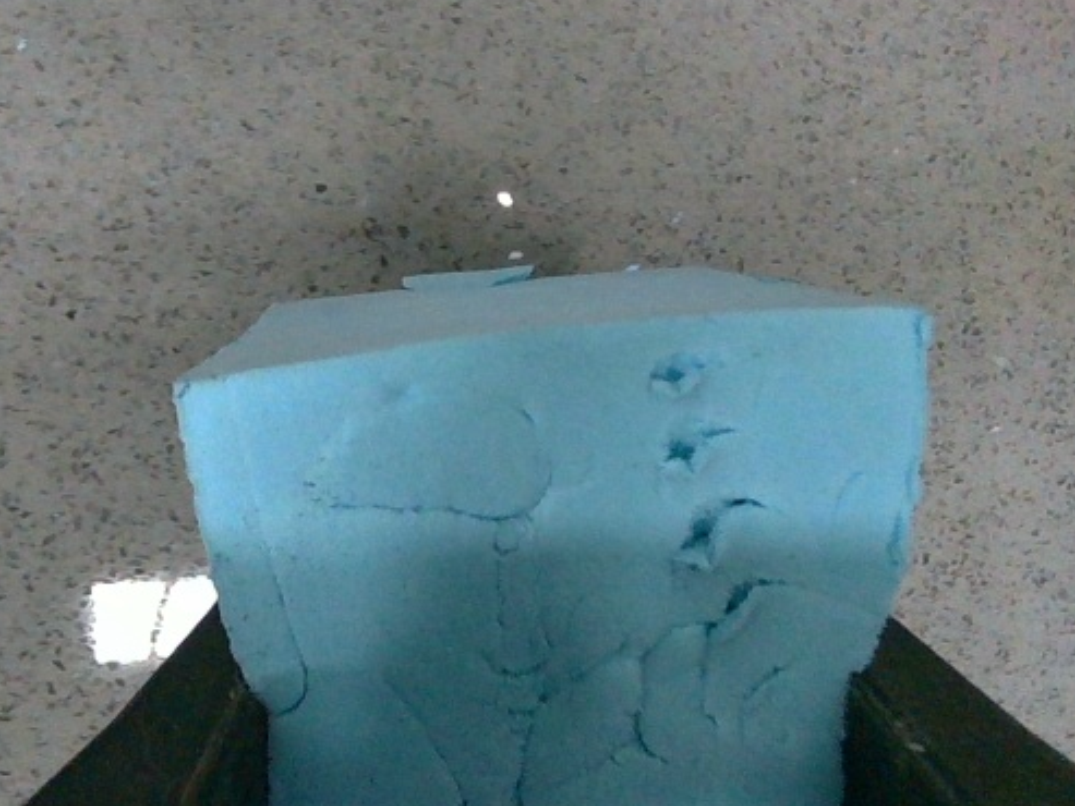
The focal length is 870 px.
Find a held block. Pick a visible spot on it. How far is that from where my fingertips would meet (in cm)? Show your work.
Where the fingertips would meet: at (533, 539), depth ≈ 10.2 cm
Held block: at (570, 589), depth ≈ 7.0 cm
Forward = object depth − fingertip depth = 7.0 − 10.2 = -3.2 cm
Right of the fingertips ≈ 0.0 cm
Down from the fingertips ≈ -0.2 cm
Straight-line distance = √(forward² + right² + down²) = √((-3.2)² + 0.0² + (-0.2)²) = 3.2 cm
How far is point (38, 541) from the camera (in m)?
0.218
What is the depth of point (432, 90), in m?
0.232
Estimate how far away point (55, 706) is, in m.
0.218
